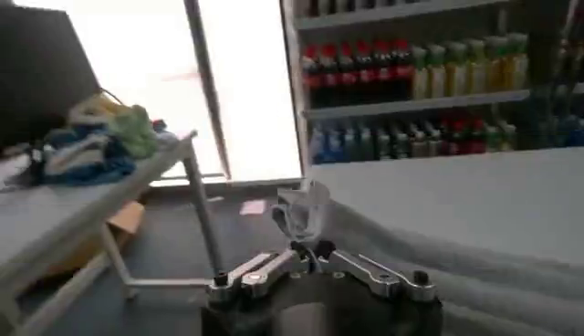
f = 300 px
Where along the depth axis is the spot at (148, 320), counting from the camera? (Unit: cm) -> 127.6 cm
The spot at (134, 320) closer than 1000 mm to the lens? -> nope
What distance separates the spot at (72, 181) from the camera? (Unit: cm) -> 67.3 cm
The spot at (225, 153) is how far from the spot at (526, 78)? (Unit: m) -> 1.737 m
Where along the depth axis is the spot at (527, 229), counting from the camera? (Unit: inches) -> 13.7 in
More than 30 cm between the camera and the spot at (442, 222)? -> yep
